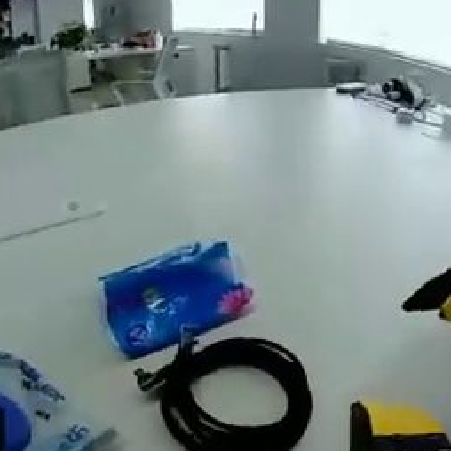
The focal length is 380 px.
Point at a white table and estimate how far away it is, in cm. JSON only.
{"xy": [308, 178], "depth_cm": 57.0}
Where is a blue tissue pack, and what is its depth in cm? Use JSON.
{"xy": [174, 297], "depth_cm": 33.4}
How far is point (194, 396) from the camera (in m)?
0.26
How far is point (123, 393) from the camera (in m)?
0.26
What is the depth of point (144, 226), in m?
0.46
